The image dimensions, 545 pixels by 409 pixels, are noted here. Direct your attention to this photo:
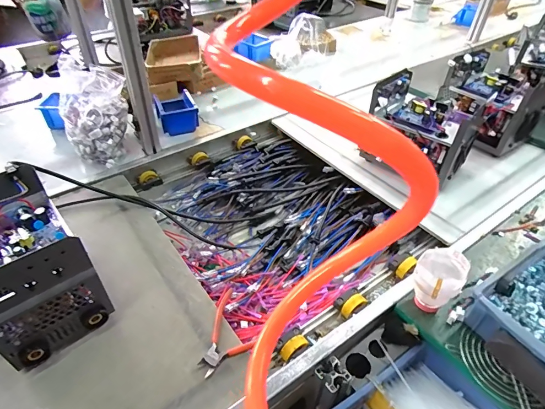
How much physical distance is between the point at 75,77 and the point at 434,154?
2.837 feet

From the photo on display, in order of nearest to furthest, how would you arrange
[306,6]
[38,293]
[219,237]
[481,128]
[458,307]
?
[38,293]
[458,307]
[219,237]
[481,128]
[306,6]

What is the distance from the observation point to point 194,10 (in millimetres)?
1976

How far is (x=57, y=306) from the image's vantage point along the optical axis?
483mm

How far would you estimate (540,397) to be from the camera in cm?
49.9

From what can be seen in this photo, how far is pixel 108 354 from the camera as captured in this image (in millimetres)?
534

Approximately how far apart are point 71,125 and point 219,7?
1651 millimetres

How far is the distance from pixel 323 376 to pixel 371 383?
0.248 ft

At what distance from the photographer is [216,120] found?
106.3 centimetres

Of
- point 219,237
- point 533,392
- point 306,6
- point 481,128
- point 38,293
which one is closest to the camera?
point 38,293

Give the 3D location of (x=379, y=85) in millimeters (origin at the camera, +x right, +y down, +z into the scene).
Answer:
(239, -266, 815)

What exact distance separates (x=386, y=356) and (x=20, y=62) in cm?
179.8

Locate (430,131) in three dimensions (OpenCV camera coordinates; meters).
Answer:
(0.336, -0.156, 0.784)

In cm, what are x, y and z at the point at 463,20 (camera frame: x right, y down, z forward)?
(90.2, -87.4, 174.9)

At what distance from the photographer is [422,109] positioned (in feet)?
2.655

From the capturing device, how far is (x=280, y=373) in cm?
51.7

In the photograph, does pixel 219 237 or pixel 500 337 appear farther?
pixel 219 237

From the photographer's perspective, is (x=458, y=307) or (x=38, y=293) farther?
(x=458, y=307)

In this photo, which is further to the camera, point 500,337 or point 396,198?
point 396,198

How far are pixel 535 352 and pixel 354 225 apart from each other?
37.9 centimetres

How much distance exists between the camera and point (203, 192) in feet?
2.866

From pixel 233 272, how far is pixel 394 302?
303 millimetres

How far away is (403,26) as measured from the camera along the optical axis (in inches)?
70.73
